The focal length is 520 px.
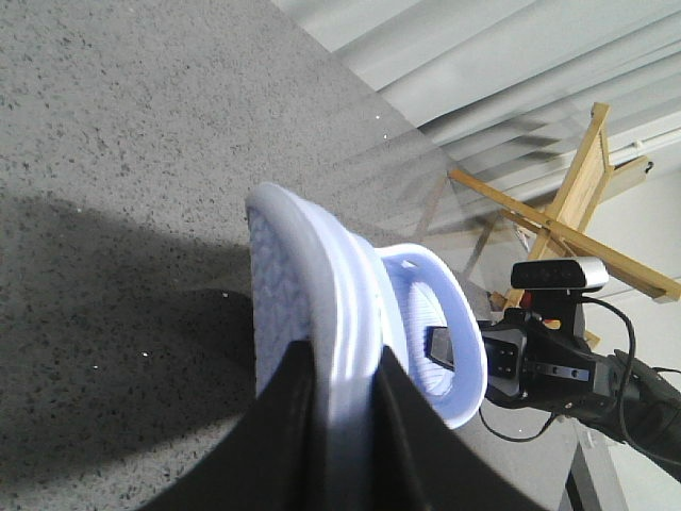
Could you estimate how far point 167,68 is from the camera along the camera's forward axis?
32.4cm

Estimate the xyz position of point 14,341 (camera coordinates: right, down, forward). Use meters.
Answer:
(-0.119, 0.039, 0.192)

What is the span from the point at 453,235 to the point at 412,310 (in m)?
0.526

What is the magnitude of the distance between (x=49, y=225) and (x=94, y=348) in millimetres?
55

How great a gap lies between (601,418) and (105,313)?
1.221ft

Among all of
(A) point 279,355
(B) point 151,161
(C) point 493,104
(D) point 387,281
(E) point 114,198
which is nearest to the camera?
(A) point 279,355

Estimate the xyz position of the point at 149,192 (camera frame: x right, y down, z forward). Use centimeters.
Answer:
(-10.1, -2.2, 27.7)

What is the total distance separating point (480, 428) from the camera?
65.3 centimetres

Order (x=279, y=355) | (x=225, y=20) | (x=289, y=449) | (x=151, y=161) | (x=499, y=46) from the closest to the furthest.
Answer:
(x=289, y=449)
(x=279, y=355)
(x=151, y=161)
(x=225, y=20)
(x=499, y=46)

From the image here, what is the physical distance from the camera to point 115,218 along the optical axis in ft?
0.824

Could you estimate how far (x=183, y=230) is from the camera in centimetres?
29.0

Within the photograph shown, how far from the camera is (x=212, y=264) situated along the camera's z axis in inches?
11.92

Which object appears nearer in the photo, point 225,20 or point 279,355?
point 279,355

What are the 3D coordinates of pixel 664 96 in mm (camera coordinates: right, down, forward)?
(616, -263, 1009)

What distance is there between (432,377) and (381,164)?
0.346m

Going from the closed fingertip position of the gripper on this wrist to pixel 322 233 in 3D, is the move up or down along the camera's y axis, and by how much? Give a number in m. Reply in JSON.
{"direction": "up", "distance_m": 0.033}

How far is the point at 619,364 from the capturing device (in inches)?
17.20

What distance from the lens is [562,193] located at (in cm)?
84.9

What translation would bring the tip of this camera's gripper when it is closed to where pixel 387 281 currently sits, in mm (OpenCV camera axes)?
(20, -13, 103)

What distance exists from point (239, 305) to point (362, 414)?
227mm

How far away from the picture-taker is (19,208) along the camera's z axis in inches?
8.30

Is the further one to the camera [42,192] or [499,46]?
[499,46]

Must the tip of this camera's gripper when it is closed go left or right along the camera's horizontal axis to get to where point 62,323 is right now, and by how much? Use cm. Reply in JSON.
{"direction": "left", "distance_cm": 11.1}

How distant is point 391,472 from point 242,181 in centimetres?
29.8

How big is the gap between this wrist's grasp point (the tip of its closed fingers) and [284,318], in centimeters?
2.3

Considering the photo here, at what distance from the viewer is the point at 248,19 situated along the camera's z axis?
17.47 inches
